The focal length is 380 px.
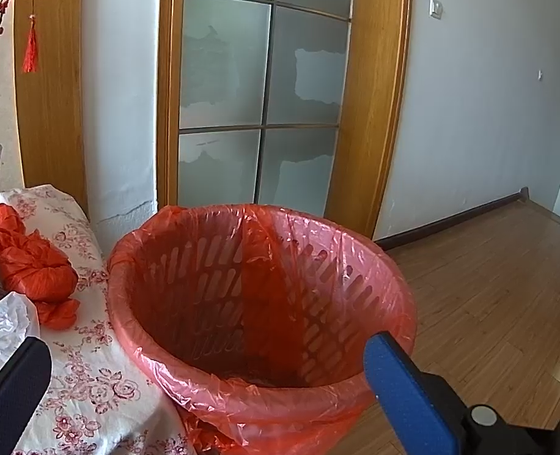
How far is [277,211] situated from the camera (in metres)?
0.462

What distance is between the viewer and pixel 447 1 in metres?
1.473

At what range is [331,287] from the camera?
1.496 ft

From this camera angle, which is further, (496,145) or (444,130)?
(496,145)

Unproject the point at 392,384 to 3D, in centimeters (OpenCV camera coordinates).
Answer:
(3.2, 4.2, 9.4)

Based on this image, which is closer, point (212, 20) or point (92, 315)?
point (92, 315)

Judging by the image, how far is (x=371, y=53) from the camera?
4.918 feet

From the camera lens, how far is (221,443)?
23.9cm

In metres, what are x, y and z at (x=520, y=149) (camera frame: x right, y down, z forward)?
(2.174, -0.669, 2.808)

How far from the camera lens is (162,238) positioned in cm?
37.9

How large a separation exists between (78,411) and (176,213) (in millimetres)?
251

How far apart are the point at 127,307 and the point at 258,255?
222 millimetres

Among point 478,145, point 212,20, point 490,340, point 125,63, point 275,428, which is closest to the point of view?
point 275,428

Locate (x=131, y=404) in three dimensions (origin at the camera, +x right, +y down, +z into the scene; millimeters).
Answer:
(-92, 116, 211)

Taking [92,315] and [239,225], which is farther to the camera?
[239,225]

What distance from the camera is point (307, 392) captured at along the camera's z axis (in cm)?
23.1

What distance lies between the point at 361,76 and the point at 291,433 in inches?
63.25

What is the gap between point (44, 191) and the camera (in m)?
0.431

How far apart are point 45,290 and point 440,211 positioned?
90.00 inches

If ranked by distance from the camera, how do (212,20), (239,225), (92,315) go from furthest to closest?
(212,20) > (239,225) > (92,315)

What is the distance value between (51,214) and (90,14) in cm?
61.8

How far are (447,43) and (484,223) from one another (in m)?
1.503

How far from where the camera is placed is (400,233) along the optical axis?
1.990 m
